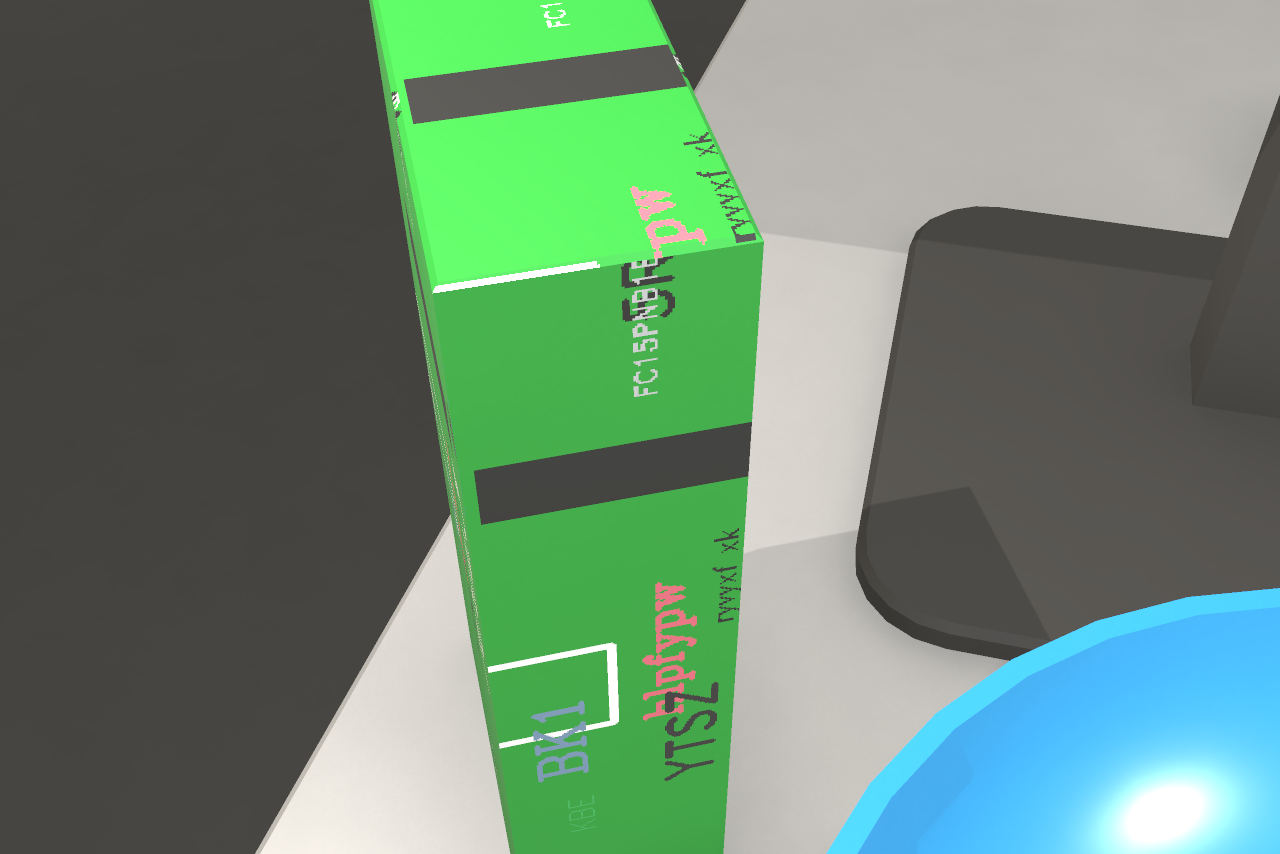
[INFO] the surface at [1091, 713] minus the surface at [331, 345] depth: -1371mm.
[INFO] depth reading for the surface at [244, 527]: 1381mm.
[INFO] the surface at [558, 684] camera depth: 221mm.
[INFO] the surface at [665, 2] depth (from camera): 2056mm.
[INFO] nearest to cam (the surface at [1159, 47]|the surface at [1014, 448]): The surface at [1014, 448].
